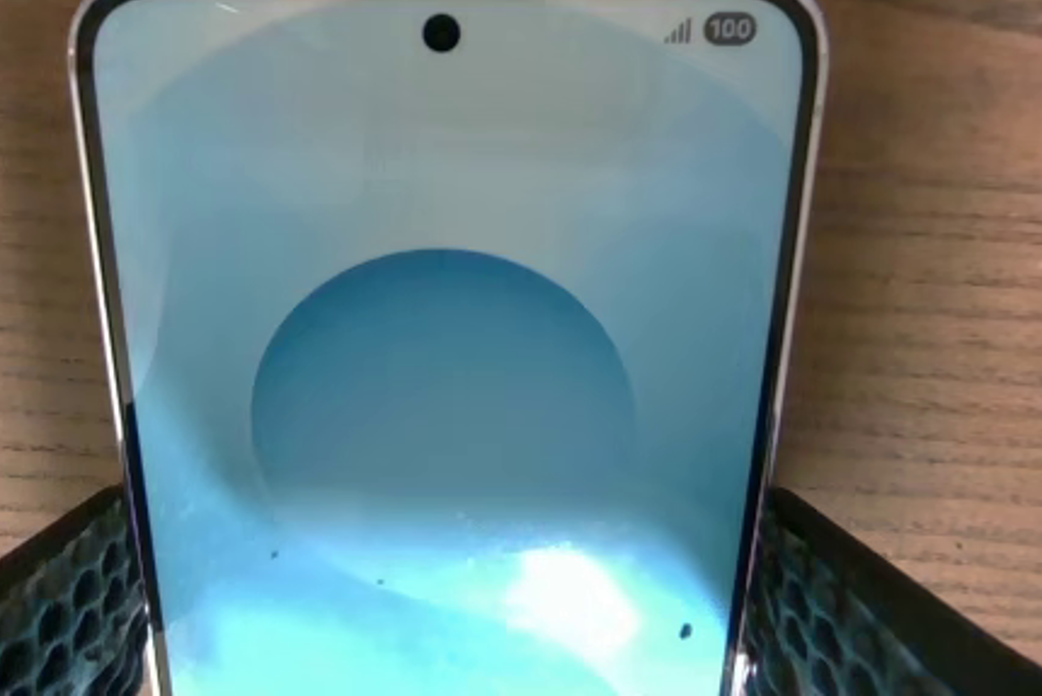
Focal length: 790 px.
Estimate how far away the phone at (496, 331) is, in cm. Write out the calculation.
Physical size ≈ 6.9 cm
Endpoints: (105, 331), (788, 331)
Size in the image = 788 - 105 = 683 px
Distance = focal length * physical size / size in the image = 790 * 6.9 / 683 = 8.0 cm
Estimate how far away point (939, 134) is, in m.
0.08
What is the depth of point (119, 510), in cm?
8.5
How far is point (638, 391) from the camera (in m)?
0.08
